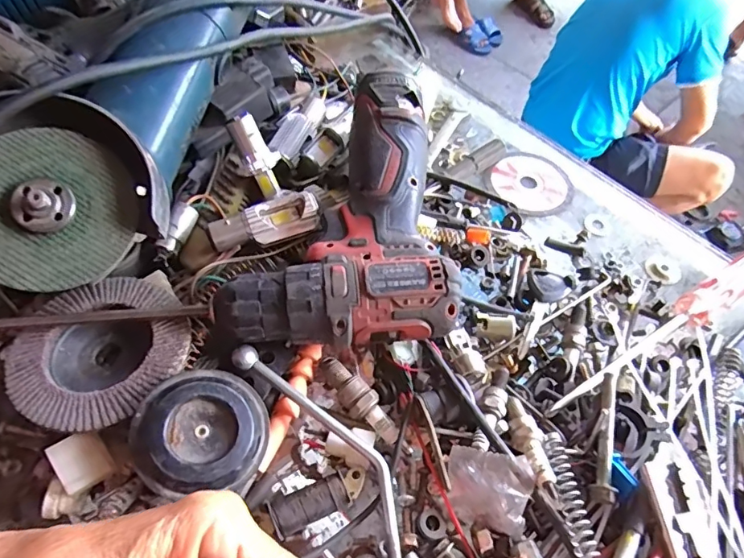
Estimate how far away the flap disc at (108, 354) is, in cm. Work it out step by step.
Edges: (1, 352), (189, 352)
True size ≈ 10.8 cm
Size in the image = 189 − 1 = 188 px
Focal length ≈ 490 px
Depth = focal length × true size ÷ size in the image = 490 × 10.8 ÷ 188 = 28.1 cm
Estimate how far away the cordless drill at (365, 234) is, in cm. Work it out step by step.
Edges: (365, 74), (365, 344)
True size ≈ 18.1 cm
Size in the image = 344 − 74 = 270 px
Depth = focal length × true size ÷ size in the image = 490 × 18.1 ÷ 270 = 32.8 cm
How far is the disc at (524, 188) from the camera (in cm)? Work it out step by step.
Edges: (499, 160), (563, 209)
True size ≈ 7.0 cm
Size in the image = √((563 − 499)² + (209 − 160)²) = 81 px
Depth = focal length × true size ÷ size in the image = 490 × 7.0 ÷ 81 = 42.3 cm
